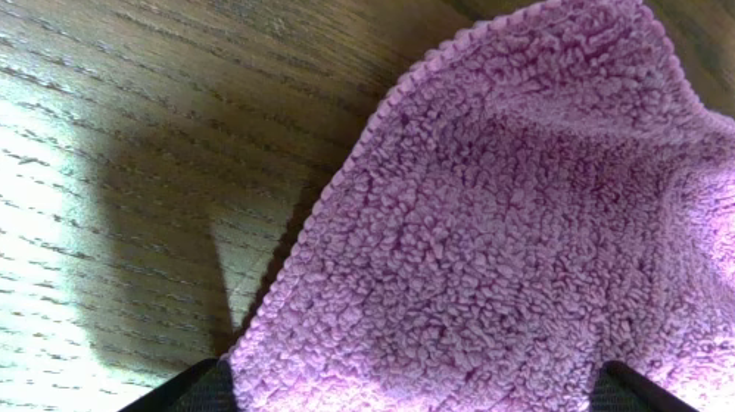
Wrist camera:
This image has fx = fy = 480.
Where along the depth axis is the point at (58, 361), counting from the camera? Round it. 9 centimetres
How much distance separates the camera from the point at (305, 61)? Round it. 8 centimetres
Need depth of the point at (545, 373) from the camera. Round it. 10 centimetres
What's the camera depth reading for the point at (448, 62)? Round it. 8 centimetres
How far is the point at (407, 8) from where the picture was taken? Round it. 8 centimetres
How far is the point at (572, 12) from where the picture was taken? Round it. 8 centimetres
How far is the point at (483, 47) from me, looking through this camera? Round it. 8 centimetres
